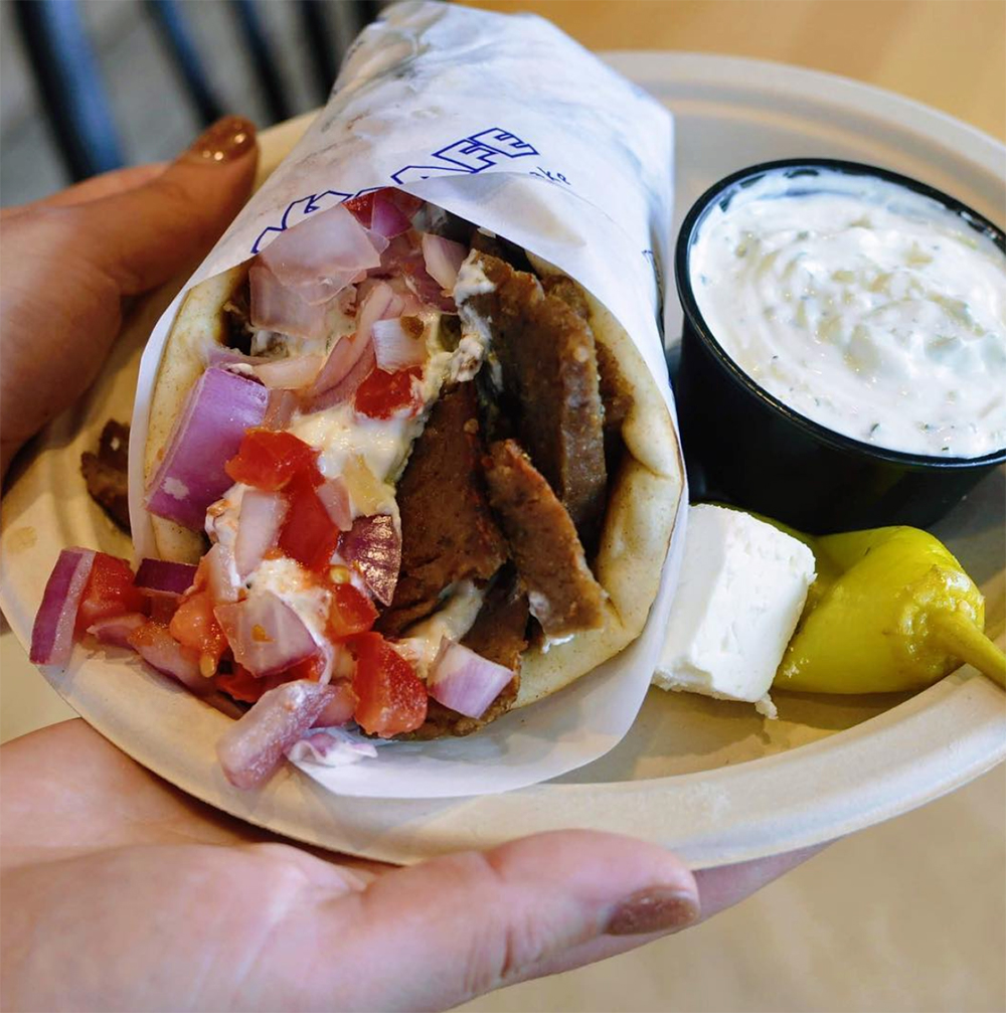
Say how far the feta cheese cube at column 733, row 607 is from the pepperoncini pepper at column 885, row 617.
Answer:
3.0 centimetres
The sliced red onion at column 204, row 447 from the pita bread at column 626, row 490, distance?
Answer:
7.9 centimetres
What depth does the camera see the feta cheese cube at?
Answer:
28.7 centimetres
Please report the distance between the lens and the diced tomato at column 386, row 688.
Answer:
25.4 centimetres
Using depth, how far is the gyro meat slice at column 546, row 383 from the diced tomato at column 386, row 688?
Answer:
6.1 centimetres
